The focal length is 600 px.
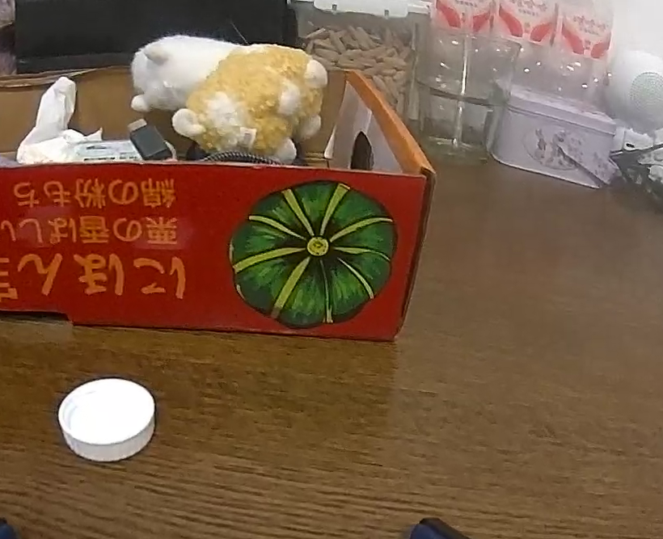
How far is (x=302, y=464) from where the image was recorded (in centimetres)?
17.8

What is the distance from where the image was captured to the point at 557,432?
0.207m

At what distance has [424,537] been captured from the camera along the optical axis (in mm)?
125

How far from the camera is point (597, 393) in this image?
23.3 cm

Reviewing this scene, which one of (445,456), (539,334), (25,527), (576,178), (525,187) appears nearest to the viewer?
(25,527)

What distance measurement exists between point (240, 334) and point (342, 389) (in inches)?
1.90

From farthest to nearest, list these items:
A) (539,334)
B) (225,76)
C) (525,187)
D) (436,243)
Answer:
(525,187)
(436,243)
(225,76)
(539,334)

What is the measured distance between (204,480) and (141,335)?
0.079 meters

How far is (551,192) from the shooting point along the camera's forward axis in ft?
1.506

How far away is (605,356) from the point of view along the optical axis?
0.845 ft

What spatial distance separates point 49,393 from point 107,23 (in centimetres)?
41.7

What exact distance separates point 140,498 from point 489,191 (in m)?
0.348

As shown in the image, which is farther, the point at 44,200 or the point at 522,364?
the point at 522,364

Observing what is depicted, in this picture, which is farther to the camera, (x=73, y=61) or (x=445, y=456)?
(x=73, y=61)

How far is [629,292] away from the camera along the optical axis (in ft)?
1.057

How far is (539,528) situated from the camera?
167 mm

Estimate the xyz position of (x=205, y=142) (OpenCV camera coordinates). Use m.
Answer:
(-0.061, -0.065, 0.294)

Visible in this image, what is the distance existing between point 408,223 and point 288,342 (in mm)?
66

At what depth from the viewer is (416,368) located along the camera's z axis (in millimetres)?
230

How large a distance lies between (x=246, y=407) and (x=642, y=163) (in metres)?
0.514

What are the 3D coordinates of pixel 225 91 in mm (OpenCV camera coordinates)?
(-50, -90, 290)

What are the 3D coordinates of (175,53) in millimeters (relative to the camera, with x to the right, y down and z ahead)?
(-87, -133, 338)

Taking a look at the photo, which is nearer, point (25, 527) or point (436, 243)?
point (25, 527)
